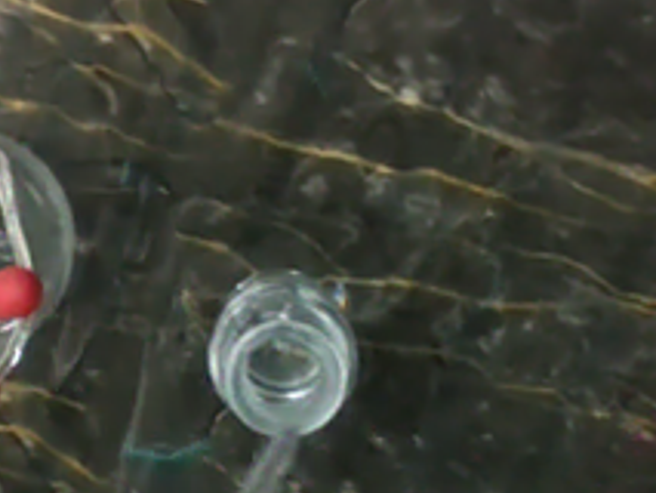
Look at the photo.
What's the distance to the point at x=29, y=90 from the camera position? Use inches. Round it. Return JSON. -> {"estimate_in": 18}
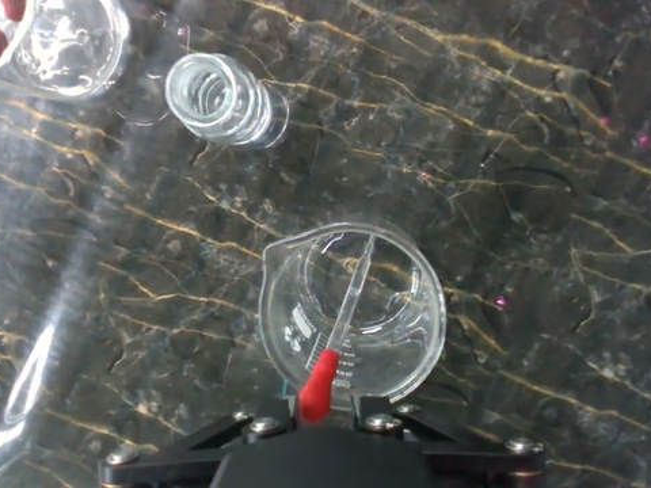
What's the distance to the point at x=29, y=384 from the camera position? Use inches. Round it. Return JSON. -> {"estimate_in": 16}
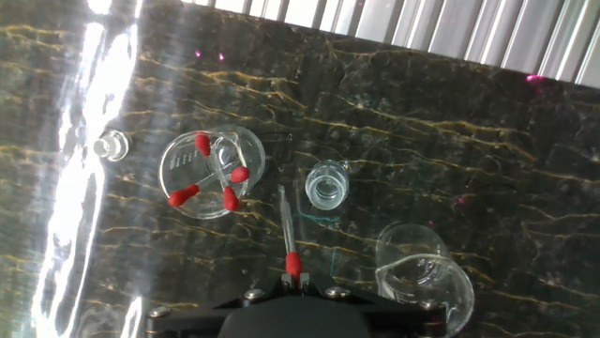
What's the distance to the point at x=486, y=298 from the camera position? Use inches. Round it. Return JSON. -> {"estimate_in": 19}
